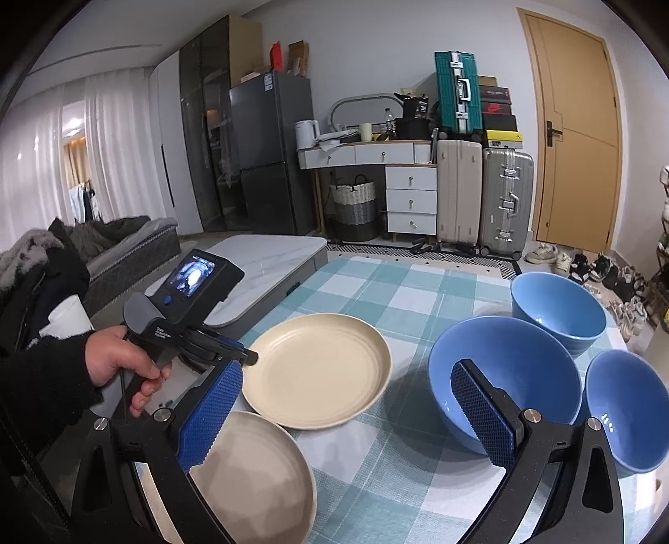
Question: So is the large cream plate at (318, 373) further from the camera than 60 centimeters, would you say? Write 1 for yes and 0 for no.
Answer: 0

Question: what depth is the smaller cream dish at (251, 473) at
Answer: About 19.8 centimeters.

Question: How far off is the low marble-topped table at (268, 268) from whoever took this picture?
Answer: About 82.0 centimeters.

Question: Tell me how far it is between the basket at (356, 205) and the smaller cream dish at (251, 473).
Answer: About 174.1 centimeters.

Question: Which is the more distant of the point at (185, 117) and the point at (360, 497)?
Answer: The point at (185, 117).

